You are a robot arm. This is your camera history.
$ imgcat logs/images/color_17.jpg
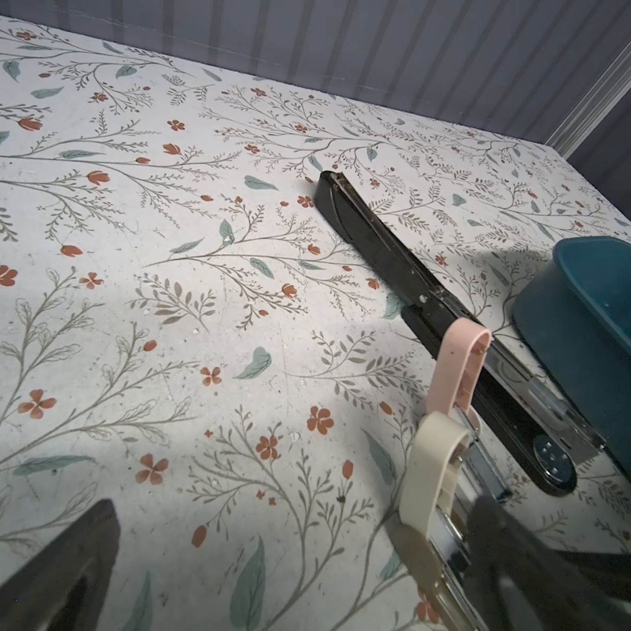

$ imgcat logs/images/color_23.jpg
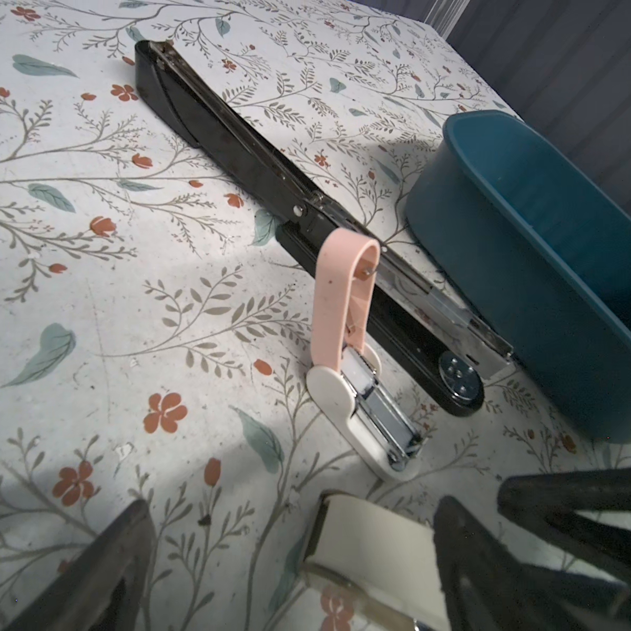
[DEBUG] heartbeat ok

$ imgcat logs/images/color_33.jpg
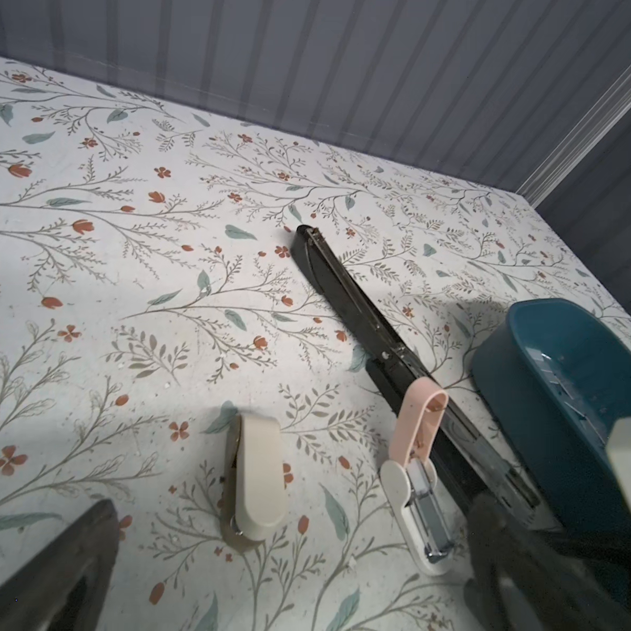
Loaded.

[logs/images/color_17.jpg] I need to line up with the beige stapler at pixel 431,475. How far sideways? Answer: right 6 cm
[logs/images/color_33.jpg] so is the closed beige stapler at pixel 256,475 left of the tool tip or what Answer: yes
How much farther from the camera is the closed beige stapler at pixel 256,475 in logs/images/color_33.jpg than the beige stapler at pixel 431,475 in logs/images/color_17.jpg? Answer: 3 cm
